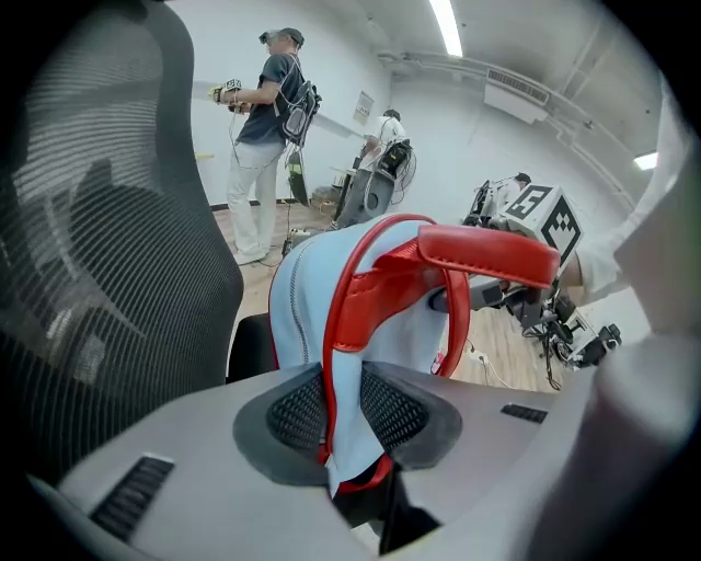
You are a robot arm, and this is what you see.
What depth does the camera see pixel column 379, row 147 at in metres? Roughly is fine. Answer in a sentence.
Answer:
As far as I can tell, pixel column 379, row 147 is 1.3 meters from the camera.
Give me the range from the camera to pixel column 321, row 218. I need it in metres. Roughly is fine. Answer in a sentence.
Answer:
The distance from the camera to pixel column 321, row 218 comes out to 2.5 meters.
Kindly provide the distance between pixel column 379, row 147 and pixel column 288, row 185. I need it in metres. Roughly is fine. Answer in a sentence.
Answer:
distance from pixel column 379, row 147 to pixel column 288, row 185 is roughly 1.7 meters
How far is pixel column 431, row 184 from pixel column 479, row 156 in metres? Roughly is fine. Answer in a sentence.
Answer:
A straight line from pixel column 431, row 184 to pixel column 479, row 156 would be 1.1 meters long.
